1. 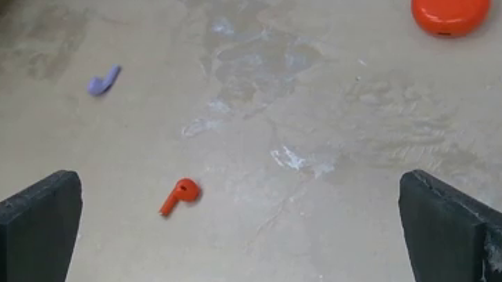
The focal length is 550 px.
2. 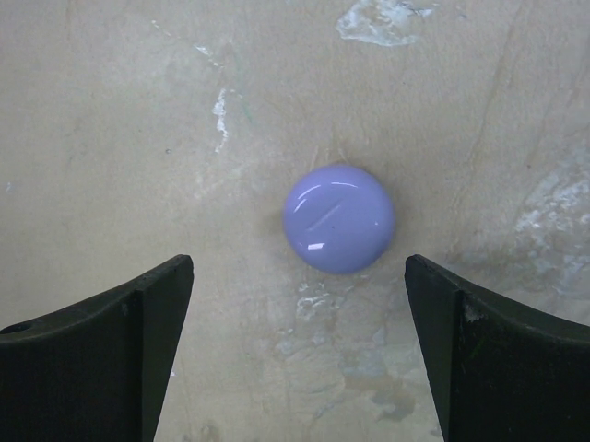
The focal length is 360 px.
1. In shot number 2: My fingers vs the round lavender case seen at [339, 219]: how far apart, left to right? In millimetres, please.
Right: 17 mm
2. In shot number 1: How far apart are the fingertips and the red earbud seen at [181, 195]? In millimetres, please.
227 mm
